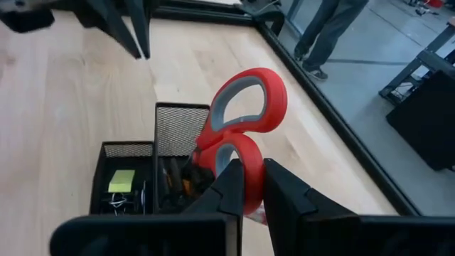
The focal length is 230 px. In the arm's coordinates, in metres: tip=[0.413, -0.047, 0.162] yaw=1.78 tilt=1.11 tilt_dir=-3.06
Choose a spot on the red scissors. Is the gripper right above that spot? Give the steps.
Red scissors: pixel (222, 139)
Where the gripper would land: (251, 167)
Error right in the image ~ -0.012 m
Error up in the image ~ 0.024 m
Image right, in the arm's axes = (cos(yaw), sin(yaw)) = (cos(1.78), sin(1.78)) = (-0.208, 0.978)
Image up, in the arm's axes = (-sin(yaw), cos(yaw)) = (-0.978, -0.208)
Move = error right * image right + error up * image up = -0.012 * (-0.208, 0.978) + 0.024 * (-0.978, -0.208) = (-0.021, -0.017) m
Target = tip + move = (0.413, -0.047) + (-0.021, -0.017) = (0.392, -0.064) m
Length of the move = sqrt((-0.021)**2 + (-0.017)**2) = 0.027 m
Lined up (within 0.02 m)? 0.027 >= 0.02, so no
